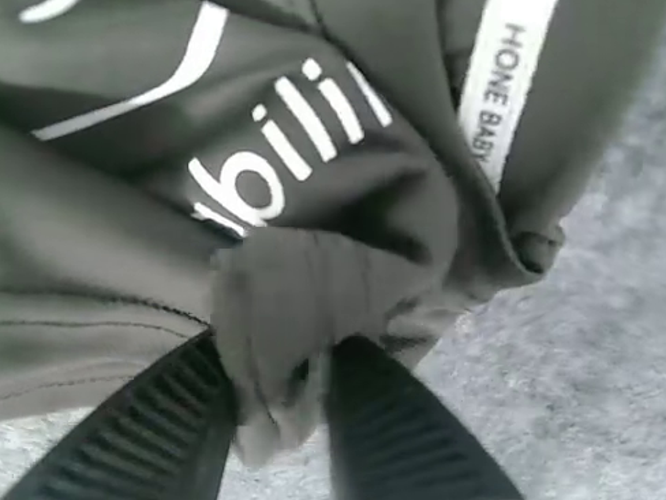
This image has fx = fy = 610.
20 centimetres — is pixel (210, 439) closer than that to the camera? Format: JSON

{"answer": true}

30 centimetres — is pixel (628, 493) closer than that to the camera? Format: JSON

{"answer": true}

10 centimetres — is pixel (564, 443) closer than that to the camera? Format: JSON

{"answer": false}

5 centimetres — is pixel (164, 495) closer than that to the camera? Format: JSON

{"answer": false}

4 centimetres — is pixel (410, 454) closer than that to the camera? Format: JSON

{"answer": false}

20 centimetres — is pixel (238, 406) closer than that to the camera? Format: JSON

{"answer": true}

